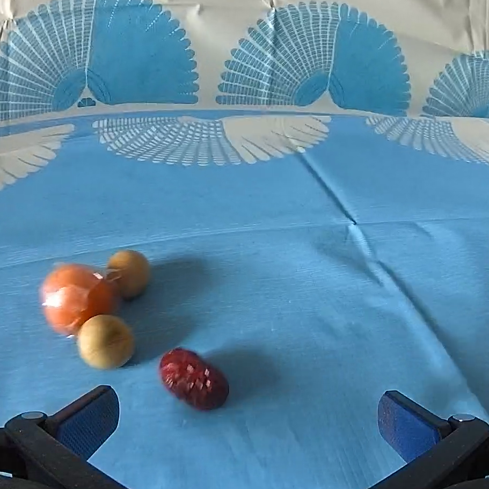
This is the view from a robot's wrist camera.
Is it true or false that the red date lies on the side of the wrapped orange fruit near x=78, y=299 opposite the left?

True

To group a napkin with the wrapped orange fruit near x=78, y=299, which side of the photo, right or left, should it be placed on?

Left

